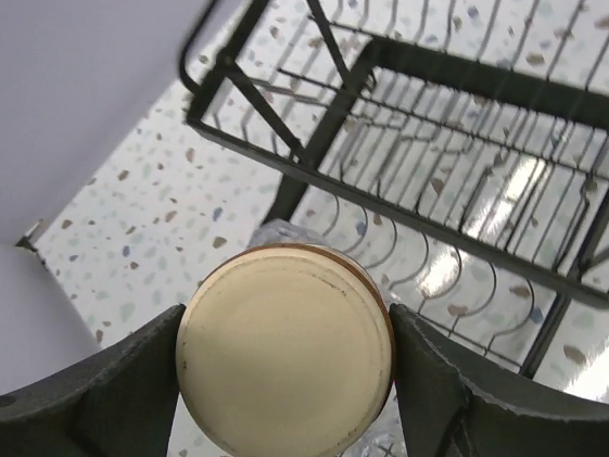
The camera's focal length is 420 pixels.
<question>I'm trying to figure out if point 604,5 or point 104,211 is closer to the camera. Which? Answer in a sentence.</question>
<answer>The nearer to the camera, of point 604,5 and point 104,211, is point 604,5.</answer>
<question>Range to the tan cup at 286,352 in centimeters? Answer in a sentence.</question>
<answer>Looking through the camera, the tan cup at 286,352 is about 12.3 centimetres away.</answer>
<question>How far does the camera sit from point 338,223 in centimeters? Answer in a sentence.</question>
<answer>Measured from the camera, point 338,223 is 49.1 centimetres away.</answer>
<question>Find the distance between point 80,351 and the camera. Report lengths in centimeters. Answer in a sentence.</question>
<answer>The camera sees point 80,351 at a depth of 57.1 centimetres.</answer>
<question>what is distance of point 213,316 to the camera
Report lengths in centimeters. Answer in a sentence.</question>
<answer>Along the camera's viewing axis, point 213,316 is 12.5 centimetres out.</answer>
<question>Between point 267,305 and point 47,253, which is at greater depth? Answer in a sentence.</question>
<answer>Out of point 267,305 and point 47,253, the one further from the camera is point 47,253.</answer>
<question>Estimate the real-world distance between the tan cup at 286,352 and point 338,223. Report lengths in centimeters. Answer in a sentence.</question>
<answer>A string stretched from the tan cup at 286,352 to point 338,223 would measure 37.3 centimetres.</answer>
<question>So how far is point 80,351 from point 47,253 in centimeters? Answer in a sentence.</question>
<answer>The 3D distance between point 80,351 and point 47,253 comes to 16.5 centimetres.</answer>
